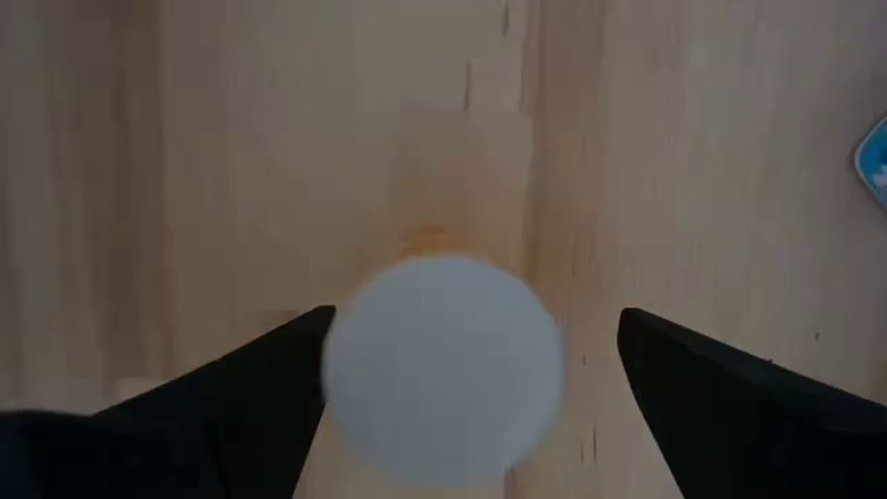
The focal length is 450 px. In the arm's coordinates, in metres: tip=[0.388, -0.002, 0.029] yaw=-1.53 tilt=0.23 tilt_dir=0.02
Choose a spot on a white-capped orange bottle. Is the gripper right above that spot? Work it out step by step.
White-capped orange bottle: at (444, 368)
Going straight down, the gripper lands at: (488, 332)
Offset right in the image ~ -0.010 m
Offset up in the image ~ 0.003 m
Image right, in the arm's axes = (cos(yaw), sin(yaw)) = (cos(-1.53), sin(-1.53)) = (0.041, -0.999)
Image up, in the arm's axes = (-sin(yaw), cos(yaw)) = (0.999, 0.041)
Move = offset right * image right + offset up * image up = -0.010 * (0.041, -0.999) + 0.003 * (0.999, 0.041) = (0.003, 0.010) m
Target = tip + move = (0.388, -0.002) + (0.003, 0.010) = (0.391, 0.008) m
Distance to move = sqrt(0.003**2 + 0.010**2) = 0.010 m
Lined up (within 0.02 m)? 0.010 < 0.02, so yes
